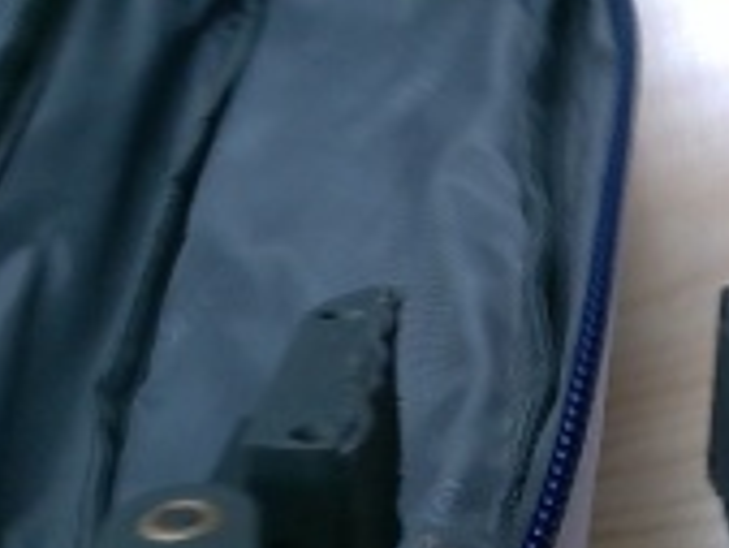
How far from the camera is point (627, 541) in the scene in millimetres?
138

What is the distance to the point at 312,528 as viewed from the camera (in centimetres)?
7.4

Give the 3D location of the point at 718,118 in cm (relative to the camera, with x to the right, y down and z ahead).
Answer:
(6.9, -3.0, 17.8)

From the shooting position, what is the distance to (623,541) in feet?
0.455

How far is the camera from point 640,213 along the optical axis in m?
0.172

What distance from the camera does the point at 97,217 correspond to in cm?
21.3

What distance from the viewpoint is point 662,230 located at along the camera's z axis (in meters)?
0.168

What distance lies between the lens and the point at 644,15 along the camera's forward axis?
0.667 ft

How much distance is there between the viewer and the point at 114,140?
0.724 feet

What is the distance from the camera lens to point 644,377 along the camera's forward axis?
15.3 cm
